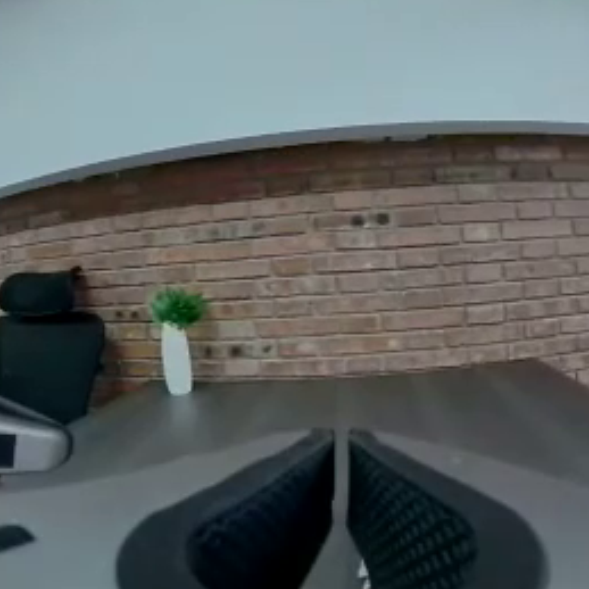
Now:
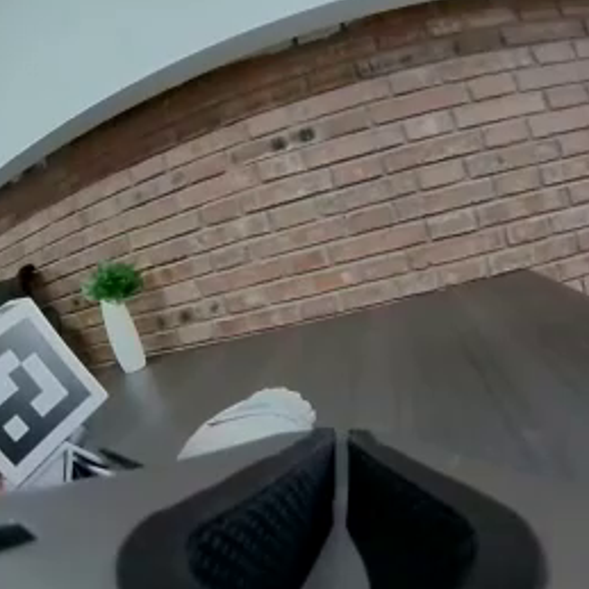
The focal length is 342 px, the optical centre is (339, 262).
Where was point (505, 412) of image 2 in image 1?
[548, 461]
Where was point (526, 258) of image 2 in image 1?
[537, 349]
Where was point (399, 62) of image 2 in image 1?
[468, 176]
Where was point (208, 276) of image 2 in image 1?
[267, 319]
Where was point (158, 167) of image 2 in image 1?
[240, 212]
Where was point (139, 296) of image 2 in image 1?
[195, 325]
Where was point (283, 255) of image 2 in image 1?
[341, 315]
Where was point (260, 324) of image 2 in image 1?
[307, 370]
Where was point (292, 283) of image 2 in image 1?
[344, 339]
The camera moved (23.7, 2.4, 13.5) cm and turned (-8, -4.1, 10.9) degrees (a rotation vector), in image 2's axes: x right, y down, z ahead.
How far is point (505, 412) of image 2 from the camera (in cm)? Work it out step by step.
Match in image 1: (548, 461)
Lens distortion: too large to triangulate
Estimated depth ~ 32.3 cm
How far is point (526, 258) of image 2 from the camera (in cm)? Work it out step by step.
Match in image 1: (537, 349)
Lens distortion: too large to triangulate
Estimated depth ~ 79.7 cm
